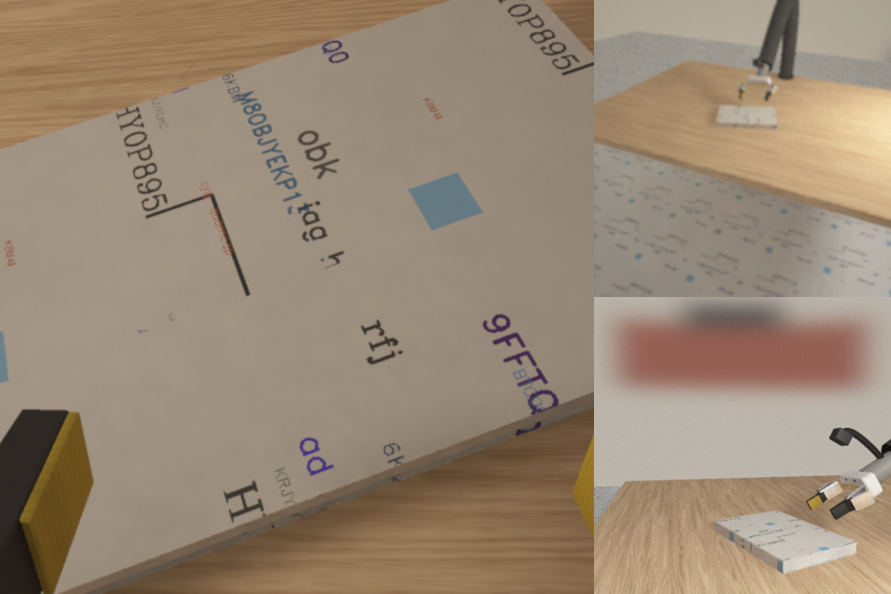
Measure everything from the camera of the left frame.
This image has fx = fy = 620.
Report the depth value at the book located at (316, 277). Tell me briefly. About 7.3 inches from the camera.
depth of the point at (470, 117)
Tell me briefly. It's roughly 8.2 inches from the lens.
Which one is more in the foreground, the point at (368, 177) or the point at (306, 446)? Tell me briefly. I'd say the point at (306, 446).
whether the point at (111, 5) is farther from the viewer than the point at (346, 441)
Yes or no? Yes
the point at (275, 201) or the point at (292, 429) nearer to camera
Tell me briefly. The point at (292, 429) is in front.
